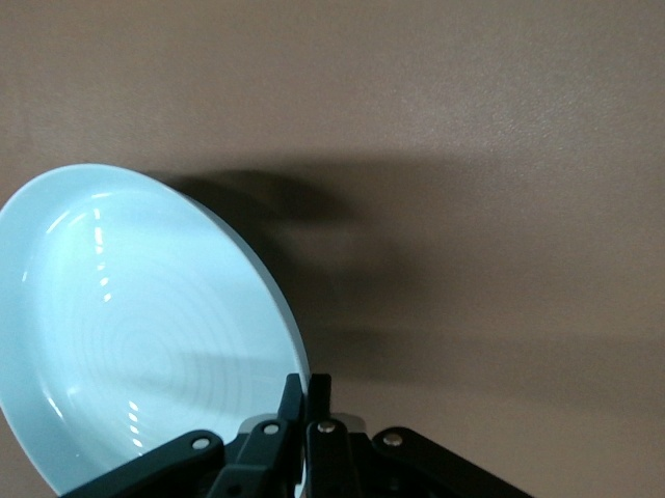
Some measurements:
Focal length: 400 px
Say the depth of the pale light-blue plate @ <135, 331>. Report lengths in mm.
180 millimeters.
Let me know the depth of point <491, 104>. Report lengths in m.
0.168 meters.
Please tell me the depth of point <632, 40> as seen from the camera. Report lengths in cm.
15.4 centimeters.
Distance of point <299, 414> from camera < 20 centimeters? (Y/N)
Y.
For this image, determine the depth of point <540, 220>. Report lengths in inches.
6.9 inches.
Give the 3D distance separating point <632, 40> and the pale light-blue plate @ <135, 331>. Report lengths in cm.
23.8 centimeters.
